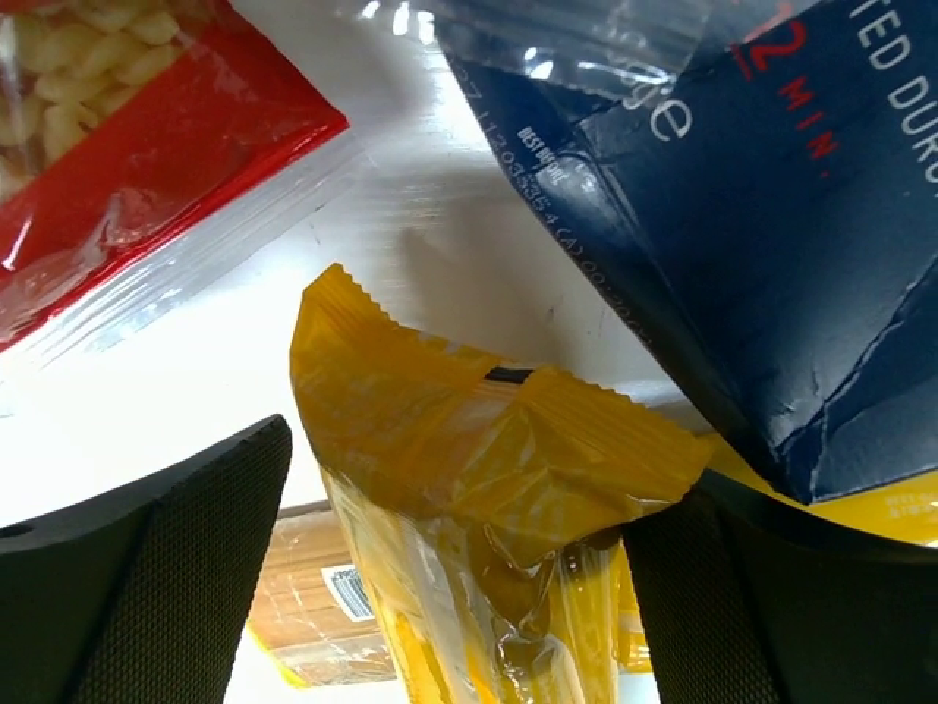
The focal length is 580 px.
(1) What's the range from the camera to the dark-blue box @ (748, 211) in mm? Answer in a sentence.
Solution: The distance between the lens and the dark-blue box is 75 mm.
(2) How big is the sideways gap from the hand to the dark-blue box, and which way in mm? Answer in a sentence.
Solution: The lateral shift required before the jaws line up with the dark-blue box is 43 mm to the right.
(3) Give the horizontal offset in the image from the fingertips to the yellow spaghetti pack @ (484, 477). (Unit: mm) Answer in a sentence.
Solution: I need to move sideways to line up with the yellow spaghetti pack @ (484, 477), and the move is 9 mm to the right.
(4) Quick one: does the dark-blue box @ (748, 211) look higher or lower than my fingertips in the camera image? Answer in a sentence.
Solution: The dark-blue box @ (748, 211) is higher in the camera image.
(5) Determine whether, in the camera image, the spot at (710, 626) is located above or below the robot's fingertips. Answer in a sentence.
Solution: In the camera image, the spot at (710, 626) is below the robot's fingertips.
